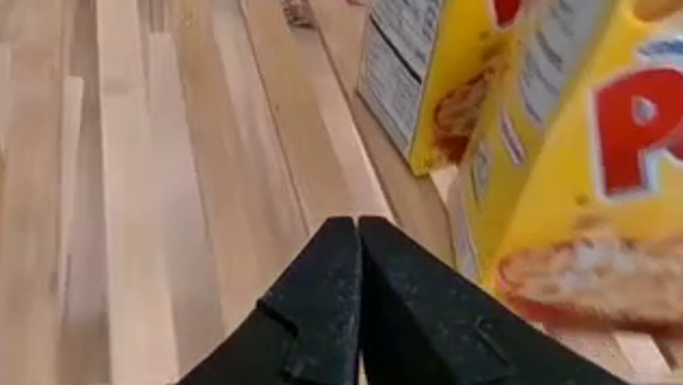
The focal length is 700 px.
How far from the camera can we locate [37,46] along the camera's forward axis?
0.235 metres

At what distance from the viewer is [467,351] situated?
0.068 m

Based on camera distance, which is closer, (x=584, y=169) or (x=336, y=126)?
(x=584, y=169)

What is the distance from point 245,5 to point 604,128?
16.8 cm

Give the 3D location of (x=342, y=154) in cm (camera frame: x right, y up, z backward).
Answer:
(0.0, 1.2, -21.9)

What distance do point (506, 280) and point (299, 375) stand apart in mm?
116

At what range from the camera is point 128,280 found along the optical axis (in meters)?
0.179

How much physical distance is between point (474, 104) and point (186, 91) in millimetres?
93

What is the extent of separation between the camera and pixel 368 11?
0.210 m

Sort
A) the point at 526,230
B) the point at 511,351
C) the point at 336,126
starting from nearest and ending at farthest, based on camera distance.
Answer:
the point at 511,351 → the point at 526,230 → the point at 336,126

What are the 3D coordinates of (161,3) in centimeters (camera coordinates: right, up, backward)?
(-7.0, 7.3, -26.2)

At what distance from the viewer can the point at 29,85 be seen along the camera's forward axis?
22.1 centimetres

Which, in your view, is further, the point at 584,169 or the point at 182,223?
the point at 182,223

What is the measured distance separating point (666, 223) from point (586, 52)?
51 mm

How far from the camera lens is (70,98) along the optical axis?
0.223 meters

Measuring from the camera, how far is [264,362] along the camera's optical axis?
0.064 meters

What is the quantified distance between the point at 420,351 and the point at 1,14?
9.15 inches

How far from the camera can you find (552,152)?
0.138 metres

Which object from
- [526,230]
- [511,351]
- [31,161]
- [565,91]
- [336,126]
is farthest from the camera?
[336,126]

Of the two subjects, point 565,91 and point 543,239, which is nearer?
point 565,91

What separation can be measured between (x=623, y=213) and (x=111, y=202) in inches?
5.12

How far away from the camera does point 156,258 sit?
184 millimetres

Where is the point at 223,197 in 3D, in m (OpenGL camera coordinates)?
(-0.034, -0.001, -0.201)
